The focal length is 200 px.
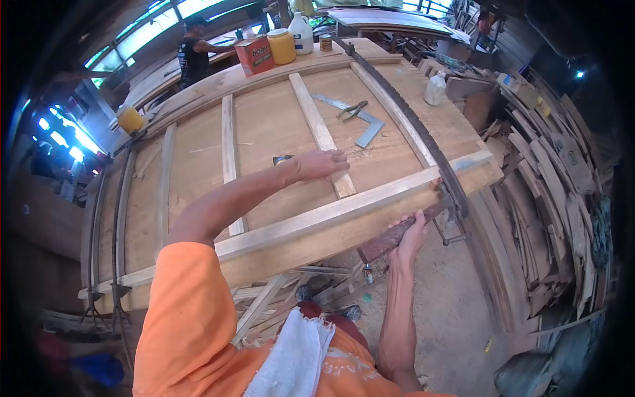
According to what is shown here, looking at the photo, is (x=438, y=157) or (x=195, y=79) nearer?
(x=438, y=157)

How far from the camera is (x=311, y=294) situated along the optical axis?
144.3cm

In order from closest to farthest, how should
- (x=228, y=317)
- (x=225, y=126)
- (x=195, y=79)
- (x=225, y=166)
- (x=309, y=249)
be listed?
(x=228, y=317) < (x=309, y=249) < (x=225, y=166) < (x=225, y=126) < (x=195, y=79)

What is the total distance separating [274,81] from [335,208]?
2.232ft

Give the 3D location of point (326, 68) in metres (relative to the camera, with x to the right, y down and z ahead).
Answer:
(0.039, -0.640, 0.751)

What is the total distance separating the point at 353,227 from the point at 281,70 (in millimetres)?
776

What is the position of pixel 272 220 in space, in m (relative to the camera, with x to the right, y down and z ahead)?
(-0.120, 0.024, 0.534)

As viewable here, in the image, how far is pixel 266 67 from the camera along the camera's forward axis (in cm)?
93.9

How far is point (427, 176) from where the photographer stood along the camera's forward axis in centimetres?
51.3

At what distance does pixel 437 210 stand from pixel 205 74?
2.518m

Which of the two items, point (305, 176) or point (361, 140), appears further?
point (361, 140)

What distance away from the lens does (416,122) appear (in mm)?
558

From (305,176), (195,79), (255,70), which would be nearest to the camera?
(305,176)

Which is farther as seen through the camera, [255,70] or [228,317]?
[255,70]

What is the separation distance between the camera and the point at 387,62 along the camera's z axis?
791mm

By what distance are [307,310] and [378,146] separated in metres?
0.817

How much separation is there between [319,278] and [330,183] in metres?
1.093

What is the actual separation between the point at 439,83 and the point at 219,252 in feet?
3.129

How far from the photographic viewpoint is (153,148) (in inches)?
26.81

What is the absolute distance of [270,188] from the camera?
0.376m

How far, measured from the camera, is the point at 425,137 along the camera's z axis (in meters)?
0.542

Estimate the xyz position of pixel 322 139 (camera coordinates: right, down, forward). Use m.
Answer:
(0.016, -0.211, 0.576)

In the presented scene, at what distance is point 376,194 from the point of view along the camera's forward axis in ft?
1.625
